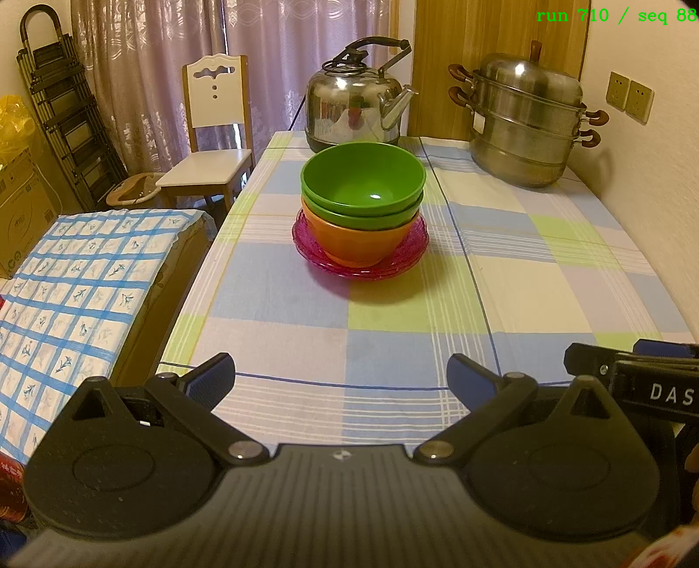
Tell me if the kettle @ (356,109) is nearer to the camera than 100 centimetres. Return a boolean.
true
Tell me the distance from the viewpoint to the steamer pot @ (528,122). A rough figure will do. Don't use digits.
fifty-four centimetres
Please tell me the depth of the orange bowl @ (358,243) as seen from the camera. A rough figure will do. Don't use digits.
thirty-seven centimetres
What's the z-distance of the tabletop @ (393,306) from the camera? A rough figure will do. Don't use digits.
forty centimetres
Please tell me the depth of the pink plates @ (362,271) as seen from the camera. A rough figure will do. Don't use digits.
forty centimetres
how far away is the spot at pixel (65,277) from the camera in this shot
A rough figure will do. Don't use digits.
eighty-three centimetres
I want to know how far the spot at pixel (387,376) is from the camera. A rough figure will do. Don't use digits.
thirty-three centimetres
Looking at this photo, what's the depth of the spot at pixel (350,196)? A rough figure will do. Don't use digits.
forty-five centimetres
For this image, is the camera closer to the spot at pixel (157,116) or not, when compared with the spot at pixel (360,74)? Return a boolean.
false
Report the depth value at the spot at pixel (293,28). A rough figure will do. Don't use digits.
one hundred twenty-seven centimetres
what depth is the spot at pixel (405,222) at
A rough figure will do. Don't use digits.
thirty-seven centimetres
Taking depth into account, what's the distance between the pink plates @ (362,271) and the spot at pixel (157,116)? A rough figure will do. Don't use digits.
one hundred eighty-seven centimetres
